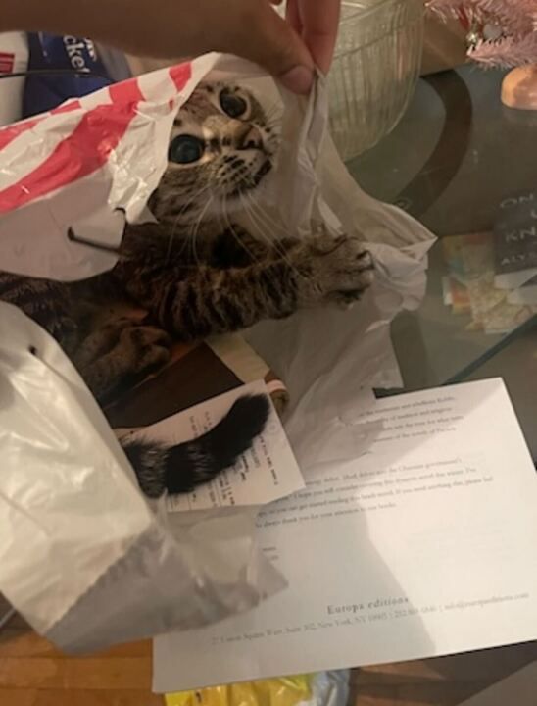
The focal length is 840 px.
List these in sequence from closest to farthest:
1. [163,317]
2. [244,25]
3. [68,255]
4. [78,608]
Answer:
[78,608]
[244,25]
[68,255]
[163,317]

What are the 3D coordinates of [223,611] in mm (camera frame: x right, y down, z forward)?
(-22, 129, 420)

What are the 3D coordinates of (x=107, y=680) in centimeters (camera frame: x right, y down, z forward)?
(-12, 25, 64)

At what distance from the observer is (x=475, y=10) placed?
0.69 m

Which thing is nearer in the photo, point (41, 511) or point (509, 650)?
point (41, 511)

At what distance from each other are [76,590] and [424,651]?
7.6 inches

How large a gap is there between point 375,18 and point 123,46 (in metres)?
0.33

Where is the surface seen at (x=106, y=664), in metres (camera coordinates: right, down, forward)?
(-0.12, 0.23, 0.63)

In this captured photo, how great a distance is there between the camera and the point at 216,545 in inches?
17.4

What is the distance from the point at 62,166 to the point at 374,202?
238mm

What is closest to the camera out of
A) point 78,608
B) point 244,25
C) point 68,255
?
point 78,608

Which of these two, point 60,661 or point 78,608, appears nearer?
point 78,608

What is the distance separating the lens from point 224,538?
0.45m

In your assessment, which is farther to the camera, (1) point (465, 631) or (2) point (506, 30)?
(2) point (506, 30)

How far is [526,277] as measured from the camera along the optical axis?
65 centimetres

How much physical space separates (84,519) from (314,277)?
26cm

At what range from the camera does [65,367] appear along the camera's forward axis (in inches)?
17.0

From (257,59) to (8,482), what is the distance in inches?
10.6

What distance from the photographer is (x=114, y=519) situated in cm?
38

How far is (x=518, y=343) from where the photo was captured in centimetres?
61

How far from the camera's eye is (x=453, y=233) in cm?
69

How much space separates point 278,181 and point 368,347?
139 millimetres

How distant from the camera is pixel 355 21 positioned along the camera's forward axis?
2.21 ft
